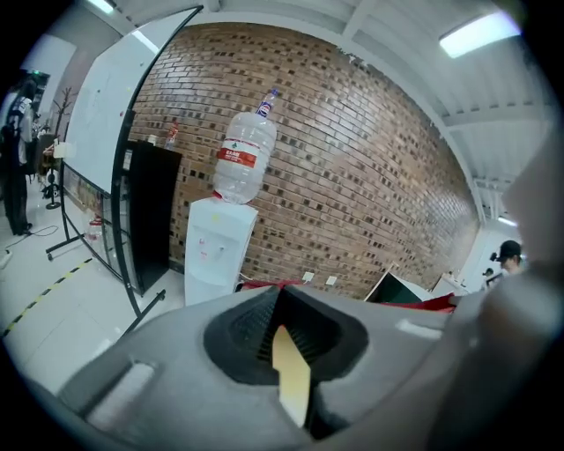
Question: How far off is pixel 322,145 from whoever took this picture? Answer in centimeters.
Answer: Approximately 85.3 cm.

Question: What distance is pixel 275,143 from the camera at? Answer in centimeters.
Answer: Around 83.3 cm.

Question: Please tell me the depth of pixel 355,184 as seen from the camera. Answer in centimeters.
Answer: Close to 94.6 cm.

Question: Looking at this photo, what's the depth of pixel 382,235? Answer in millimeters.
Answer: Roughly 1096 mm from the viewpoint.

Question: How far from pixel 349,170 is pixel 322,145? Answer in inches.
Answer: Somewhere around 10.8 in.

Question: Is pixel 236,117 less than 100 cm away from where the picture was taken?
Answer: Yes.

